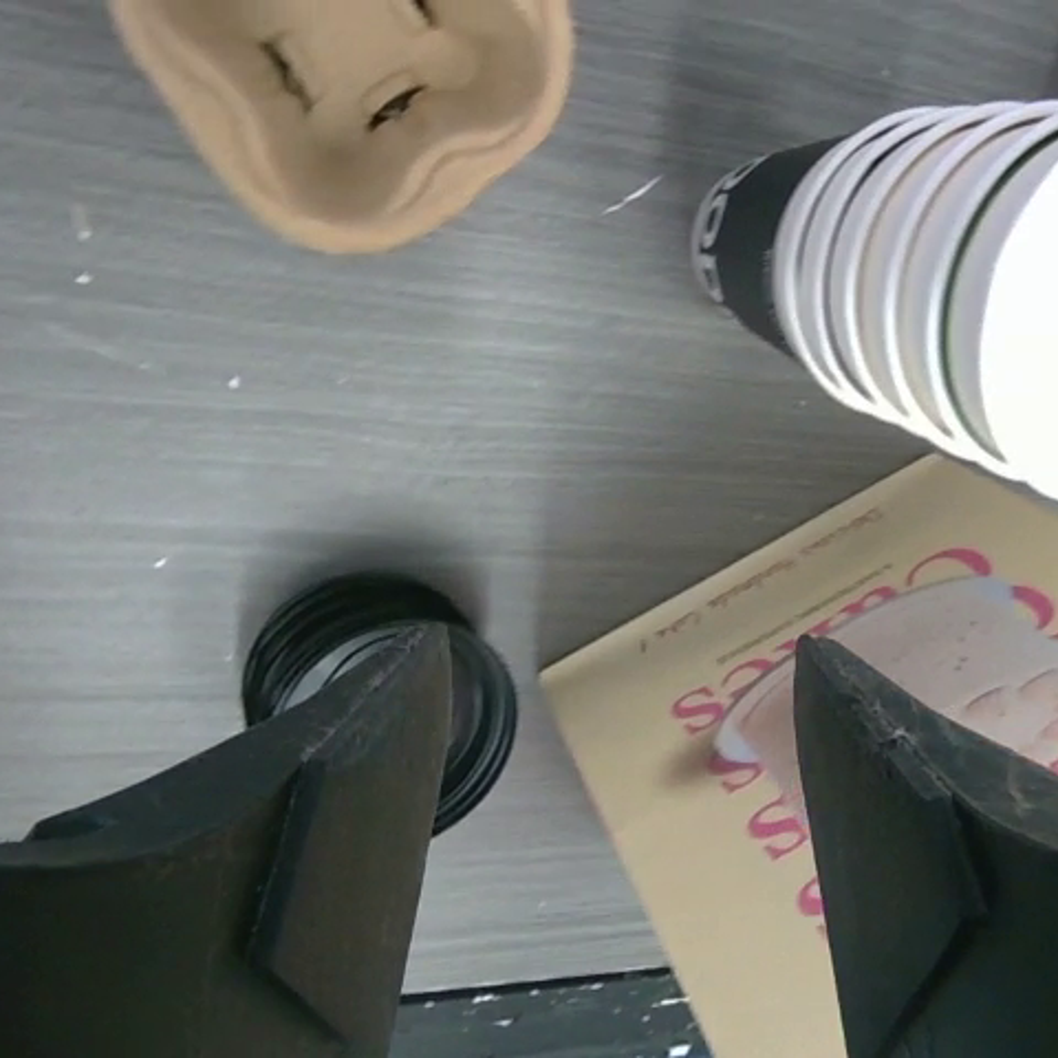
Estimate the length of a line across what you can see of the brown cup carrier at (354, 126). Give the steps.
Physical size: about 9.7 cm
Opposite edges: (184, 126), (552, 126)
Size in the image = 552 - 184 = 368 px
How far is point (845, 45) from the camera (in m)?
0.361
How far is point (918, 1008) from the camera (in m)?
0.085
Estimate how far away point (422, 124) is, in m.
0.276
